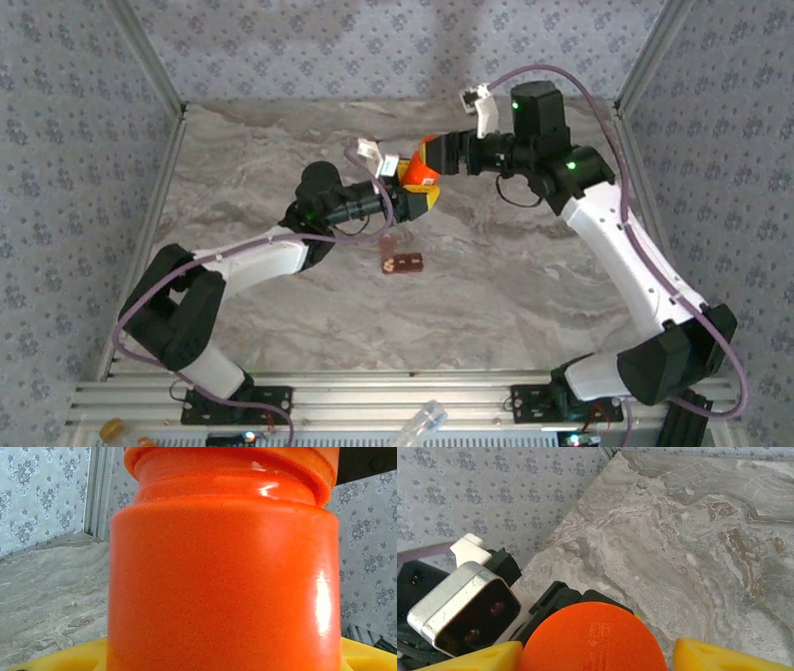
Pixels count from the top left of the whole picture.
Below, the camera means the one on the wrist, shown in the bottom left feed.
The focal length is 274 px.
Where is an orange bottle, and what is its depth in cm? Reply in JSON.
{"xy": [225, 605], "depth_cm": 4.4}
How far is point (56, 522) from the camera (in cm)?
65.6
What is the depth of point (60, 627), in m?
0.42
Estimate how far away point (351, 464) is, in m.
0.12
